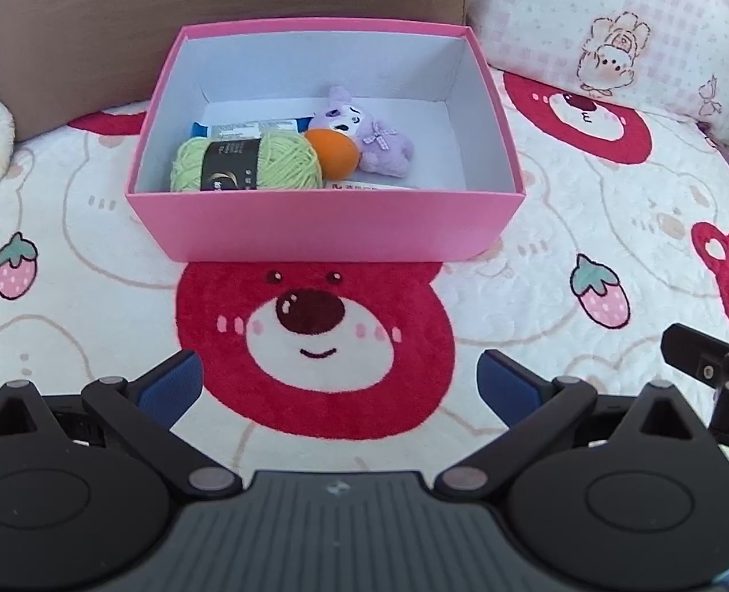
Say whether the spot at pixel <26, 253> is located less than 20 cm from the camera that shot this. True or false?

False.

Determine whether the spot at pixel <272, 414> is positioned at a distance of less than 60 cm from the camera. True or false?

True.

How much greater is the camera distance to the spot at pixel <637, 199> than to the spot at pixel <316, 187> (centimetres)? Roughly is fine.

Around 11 cm.

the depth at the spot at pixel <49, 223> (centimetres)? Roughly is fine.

Around 36 cm.

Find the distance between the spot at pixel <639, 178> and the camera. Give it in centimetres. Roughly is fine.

Around 44 cm.

